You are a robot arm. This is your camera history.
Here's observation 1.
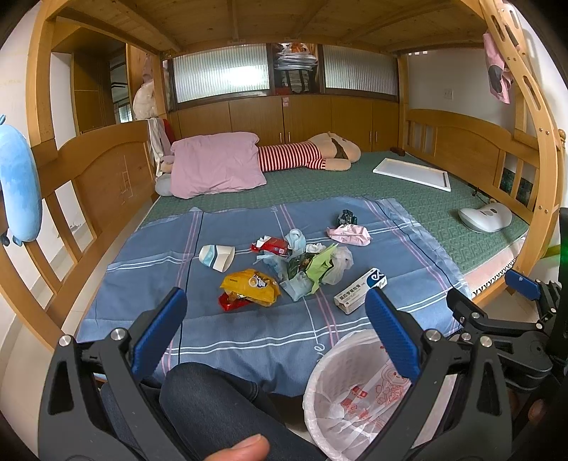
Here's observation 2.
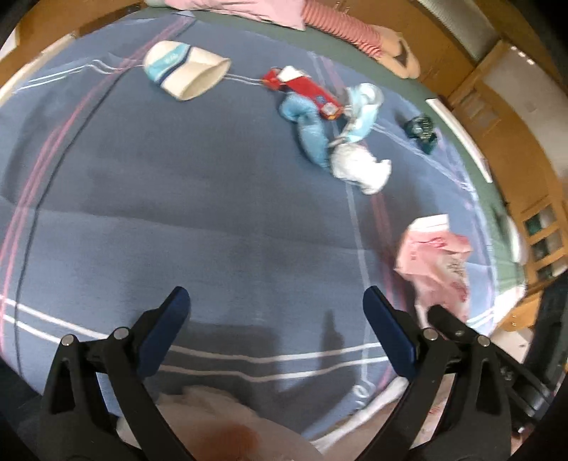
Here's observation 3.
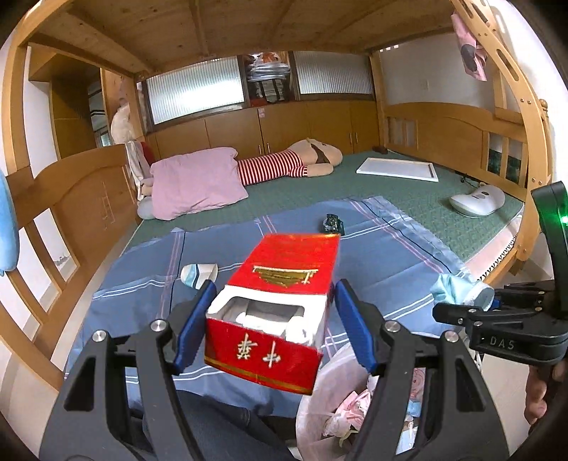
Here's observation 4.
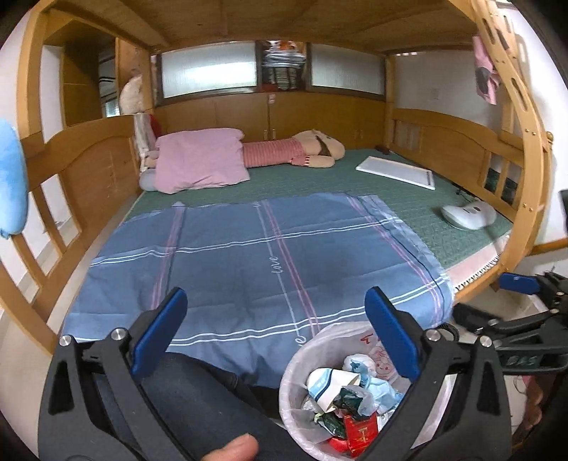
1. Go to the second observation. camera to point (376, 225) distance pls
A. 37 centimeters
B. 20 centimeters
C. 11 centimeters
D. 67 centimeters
B
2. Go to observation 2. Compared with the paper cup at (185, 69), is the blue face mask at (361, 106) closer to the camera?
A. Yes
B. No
B
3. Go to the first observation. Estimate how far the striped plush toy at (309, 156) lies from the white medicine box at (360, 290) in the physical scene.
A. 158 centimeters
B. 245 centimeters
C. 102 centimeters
C
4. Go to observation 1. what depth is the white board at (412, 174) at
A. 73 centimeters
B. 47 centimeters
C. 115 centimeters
C
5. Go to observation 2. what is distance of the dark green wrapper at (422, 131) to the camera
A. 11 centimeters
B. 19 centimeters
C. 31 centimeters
C
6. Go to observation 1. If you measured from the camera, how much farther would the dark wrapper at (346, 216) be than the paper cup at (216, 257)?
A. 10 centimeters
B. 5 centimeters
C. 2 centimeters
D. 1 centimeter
A
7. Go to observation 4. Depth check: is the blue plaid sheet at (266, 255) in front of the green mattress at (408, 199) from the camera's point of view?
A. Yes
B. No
A
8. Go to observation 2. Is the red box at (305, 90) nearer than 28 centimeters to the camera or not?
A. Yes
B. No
A
